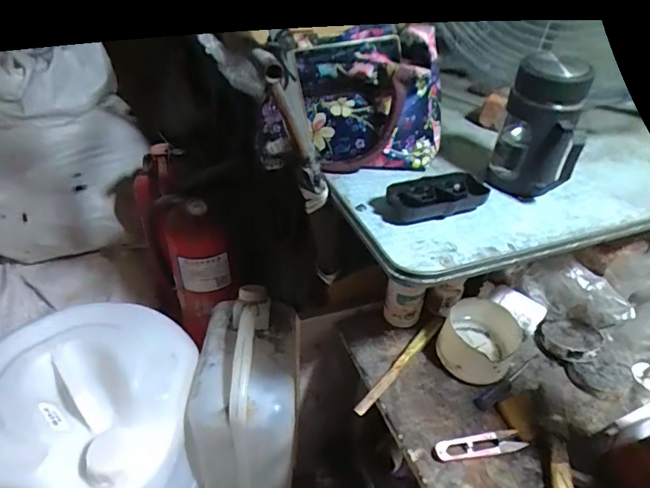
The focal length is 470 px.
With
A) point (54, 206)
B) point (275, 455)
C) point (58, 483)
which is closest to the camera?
point (58, 483)

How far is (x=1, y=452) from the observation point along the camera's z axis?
550mm

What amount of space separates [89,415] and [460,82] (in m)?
0.820

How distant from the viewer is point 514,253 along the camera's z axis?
47.7 centimetres

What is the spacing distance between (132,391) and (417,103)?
519 millimetres

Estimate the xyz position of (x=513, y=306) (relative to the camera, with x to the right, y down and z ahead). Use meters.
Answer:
(0.253, 0.083, 0.626)

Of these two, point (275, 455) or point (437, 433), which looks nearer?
point (437, 433)

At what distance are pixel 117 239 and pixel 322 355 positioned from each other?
53.8cm

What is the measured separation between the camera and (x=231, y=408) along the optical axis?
629 millimetres

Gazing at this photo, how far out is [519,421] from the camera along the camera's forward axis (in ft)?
1.711

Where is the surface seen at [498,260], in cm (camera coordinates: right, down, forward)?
(17.4, 1.7, 46.9)

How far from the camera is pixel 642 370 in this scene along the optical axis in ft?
1.928

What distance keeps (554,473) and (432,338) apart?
0.197m

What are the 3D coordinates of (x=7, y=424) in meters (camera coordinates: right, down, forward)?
(-0.387, 0.221, 0.570)

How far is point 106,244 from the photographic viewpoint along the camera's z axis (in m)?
0.978

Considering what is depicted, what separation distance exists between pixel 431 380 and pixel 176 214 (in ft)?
1.607

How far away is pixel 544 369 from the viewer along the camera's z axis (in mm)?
597

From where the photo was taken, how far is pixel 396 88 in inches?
20.58

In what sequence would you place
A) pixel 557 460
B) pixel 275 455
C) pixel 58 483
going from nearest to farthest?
pixel 557 460
pixel 58 483
pixel 275 455

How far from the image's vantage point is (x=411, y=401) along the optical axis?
0.547 m

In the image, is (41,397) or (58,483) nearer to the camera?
(58,483)

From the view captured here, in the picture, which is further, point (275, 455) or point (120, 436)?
point (275, 455)

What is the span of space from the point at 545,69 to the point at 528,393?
14.48 inches
